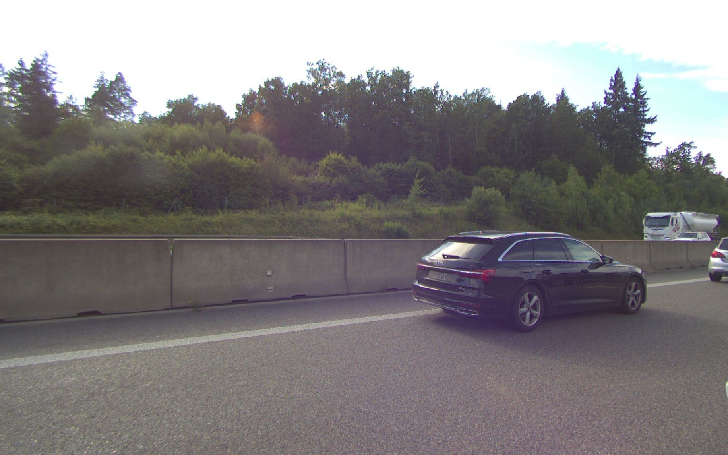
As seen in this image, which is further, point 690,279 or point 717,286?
point 690,279

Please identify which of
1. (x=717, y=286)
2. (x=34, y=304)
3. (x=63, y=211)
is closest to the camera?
(x=34, y=304)

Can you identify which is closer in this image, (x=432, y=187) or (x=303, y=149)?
(x=432, y=187)

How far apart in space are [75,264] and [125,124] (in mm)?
51946

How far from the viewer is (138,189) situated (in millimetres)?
31722

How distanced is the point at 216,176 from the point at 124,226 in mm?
12188

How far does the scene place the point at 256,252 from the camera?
774 cm

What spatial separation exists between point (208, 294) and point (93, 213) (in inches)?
958

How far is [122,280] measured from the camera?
6565mm

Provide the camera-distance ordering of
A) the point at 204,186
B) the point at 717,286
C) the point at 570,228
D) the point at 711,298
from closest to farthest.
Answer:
1. the point at 711,298
2. the point at 717,286
3. the point at 204,186
4. the point at 570,228

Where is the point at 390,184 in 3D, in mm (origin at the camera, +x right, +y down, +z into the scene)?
(3315, -5042, 48166)

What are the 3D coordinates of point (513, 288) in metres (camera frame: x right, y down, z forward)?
(2.17, 0.84, 5.66)

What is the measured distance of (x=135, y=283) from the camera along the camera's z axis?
21.9 feet

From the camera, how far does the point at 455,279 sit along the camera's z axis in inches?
225

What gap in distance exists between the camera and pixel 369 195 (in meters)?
43.0

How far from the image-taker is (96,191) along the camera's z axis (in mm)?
30359

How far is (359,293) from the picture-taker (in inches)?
336

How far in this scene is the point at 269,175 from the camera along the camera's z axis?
40.8 meters

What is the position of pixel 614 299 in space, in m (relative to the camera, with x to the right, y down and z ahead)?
(4.50, 1.25, 6.99)

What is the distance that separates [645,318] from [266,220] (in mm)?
26822

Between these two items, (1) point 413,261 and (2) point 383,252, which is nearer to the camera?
(1) point 413,261

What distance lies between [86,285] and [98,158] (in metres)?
29.8

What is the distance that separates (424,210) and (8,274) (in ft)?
120
